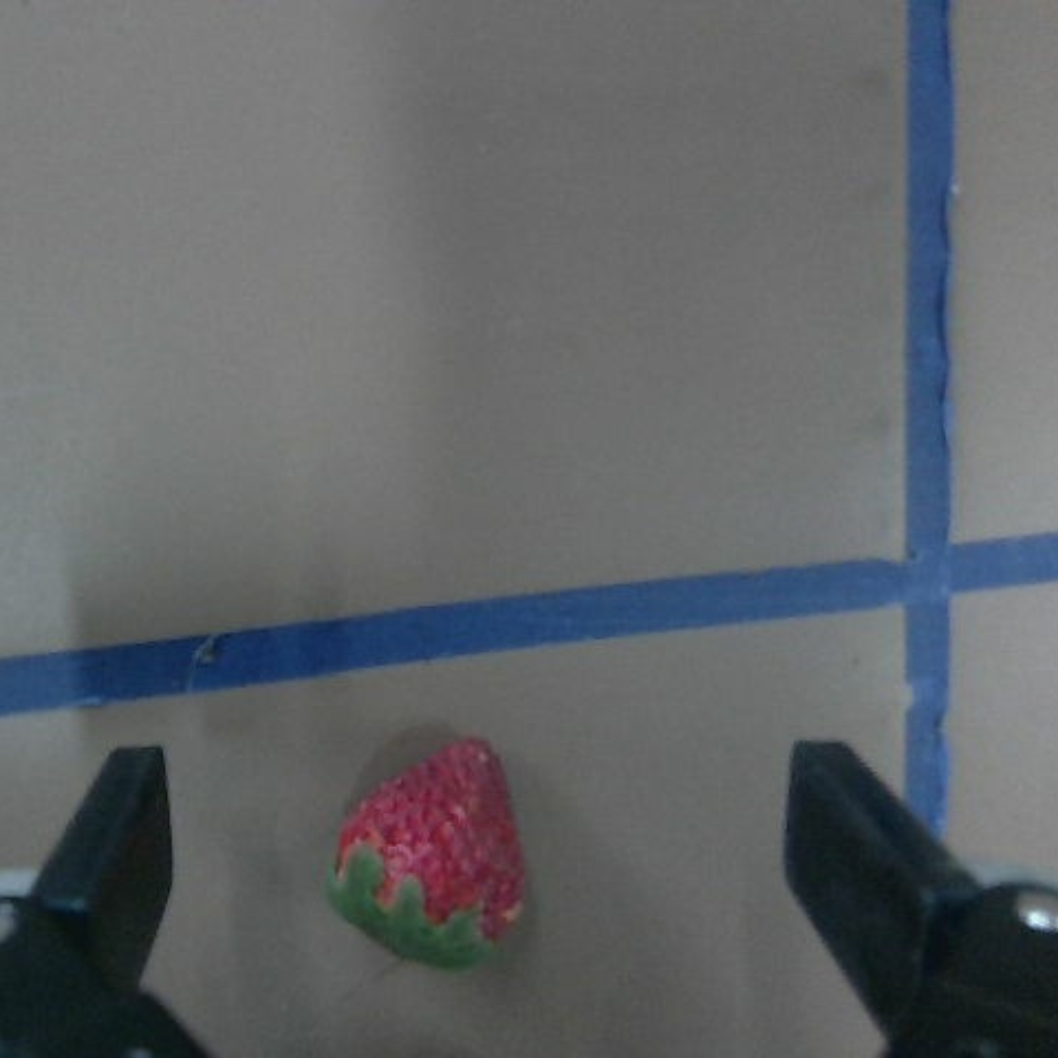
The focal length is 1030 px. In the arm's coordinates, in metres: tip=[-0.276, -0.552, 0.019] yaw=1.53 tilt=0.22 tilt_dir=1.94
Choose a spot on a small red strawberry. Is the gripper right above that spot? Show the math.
Small red strawberry: pixel (430, 849)
Going straight down, the gripper lands at: (448, 736)
Gap right in the image ≈ -0.007 m
Gap up in the image ≈ -0.011 m
Image right, in the arm's axes = (cos(yaw), sin(yaw)) = (cos(1.53), sin(1.53)) = (0.041, 0.999)
Image up, in the arm's axes = (-sin(yaw), cos(yaw)) = (-0.999, 0.041)
Move = gap right · image right + gap up · image up = -0.007 · (0.041, 0.999) + (-0.011) · (-0.999, 0.041) = (0.011, -0.007) m
Goal = tip + move = (-0.276, -0.552) + (0.011, -0.007) = (-0.265, -0.559) m
Distance to move = √(0.011² + (-0.007)²) = 0.013 m
Lined up (within 0.02 m)? 0.013 < 0.02, so yes
